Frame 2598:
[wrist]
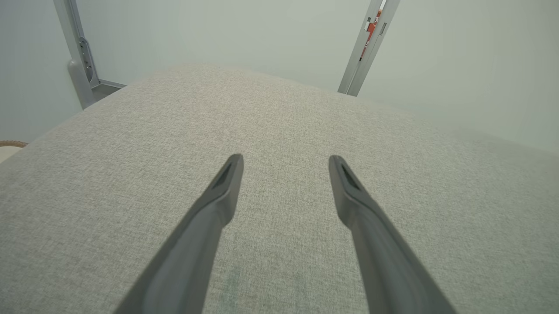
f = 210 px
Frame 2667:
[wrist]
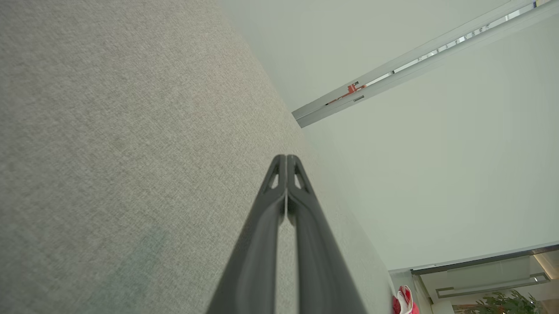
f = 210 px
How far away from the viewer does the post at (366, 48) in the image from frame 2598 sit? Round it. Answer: About 68 cm
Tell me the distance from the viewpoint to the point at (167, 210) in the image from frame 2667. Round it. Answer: About 15 cm
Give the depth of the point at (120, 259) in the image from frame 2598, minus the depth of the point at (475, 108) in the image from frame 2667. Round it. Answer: -50 cm
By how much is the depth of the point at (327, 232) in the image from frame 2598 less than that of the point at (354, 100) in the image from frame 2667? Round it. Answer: 53 cm
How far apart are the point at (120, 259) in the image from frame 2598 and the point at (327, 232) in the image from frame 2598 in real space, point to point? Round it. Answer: About 16 cm
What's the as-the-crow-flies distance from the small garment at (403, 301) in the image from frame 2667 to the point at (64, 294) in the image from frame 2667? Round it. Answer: About 72 cm
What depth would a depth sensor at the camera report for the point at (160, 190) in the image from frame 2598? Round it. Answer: About 19 cm
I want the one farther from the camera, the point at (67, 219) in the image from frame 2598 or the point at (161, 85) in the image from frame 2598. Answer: The point at (161, 85) in the image from frame 2598
